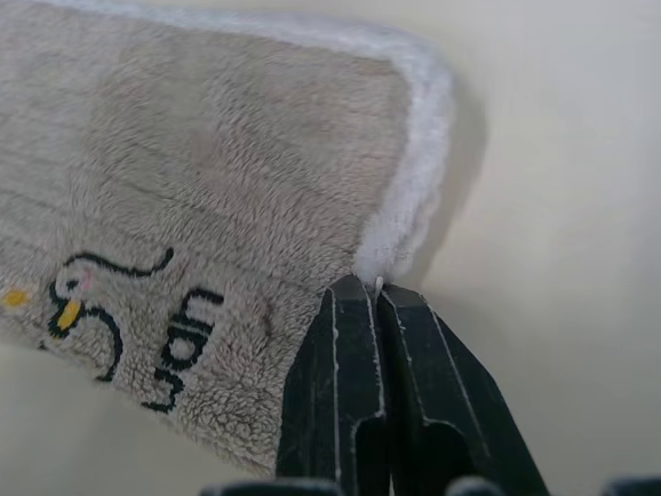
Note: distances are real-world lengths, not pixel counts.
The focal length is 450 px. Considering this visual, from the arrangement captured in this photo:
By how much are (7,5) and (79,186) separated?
0.315 ft

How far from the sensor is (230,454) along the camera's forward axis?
0.282 feet

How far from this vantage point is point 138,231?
4.26 inches

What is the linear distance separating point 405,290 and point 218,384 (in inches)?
1.65

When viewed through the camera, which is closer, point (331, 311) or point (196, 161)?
point (331, 311)

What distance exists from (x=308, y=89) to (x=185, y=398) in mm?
76

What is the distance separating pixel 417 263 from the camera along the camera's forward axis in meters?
0.10

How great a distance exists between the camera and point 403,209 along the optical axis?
3.82 inches

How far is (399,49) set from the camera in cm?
10.9

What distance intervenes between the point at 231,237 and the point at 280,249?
12 millimetres

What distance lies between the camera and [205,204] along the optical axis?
0.353 ft

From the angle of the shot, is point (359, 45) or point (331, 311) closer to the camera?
point (331, 311)

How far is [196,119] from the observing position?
4.54 inches

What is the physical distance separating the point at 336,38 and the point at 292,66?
1.4 centimetres

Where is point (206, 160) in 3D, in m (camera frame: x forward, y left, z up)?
(0.111, 0.030, 0.021)

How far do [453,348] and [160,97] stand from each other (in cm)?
9.8

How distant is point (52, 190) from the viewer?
0.384 feet

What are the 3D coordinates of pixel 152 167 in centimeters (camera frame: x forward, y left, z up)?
(11.3, 4.5, 2.0)

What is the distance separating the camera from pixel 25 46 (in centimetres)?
14.5

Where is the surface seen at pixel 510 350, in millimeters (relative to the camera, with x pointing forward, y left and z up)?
(96, -38, -22)
